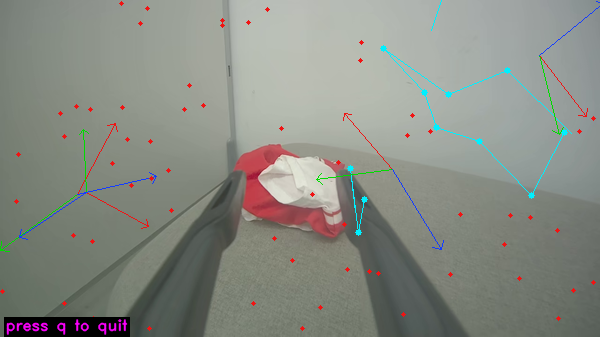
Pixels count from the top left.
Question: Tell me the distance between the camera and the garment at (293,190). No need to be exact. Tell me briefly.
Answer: 0.30 m or so.

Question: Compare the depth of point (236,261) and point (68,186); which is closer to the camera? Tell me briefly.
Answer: Point (236,261) is nearer.

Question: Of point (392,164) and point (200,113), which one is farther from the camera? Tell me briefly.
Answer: Point (200,113) is the more distant one.

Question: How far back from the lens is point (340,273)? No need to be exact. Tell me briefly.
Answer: It's 0.25 m away.

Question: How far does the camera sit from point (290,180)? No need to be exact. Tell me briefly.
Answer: That's 0.32 m.

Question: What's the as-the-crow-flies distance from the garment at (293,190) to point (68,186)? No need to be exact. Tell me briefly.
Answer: They're about 0.51 m apart.

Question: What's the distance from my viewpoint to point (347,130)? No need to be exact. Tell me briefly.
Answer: 0.75 m or so.

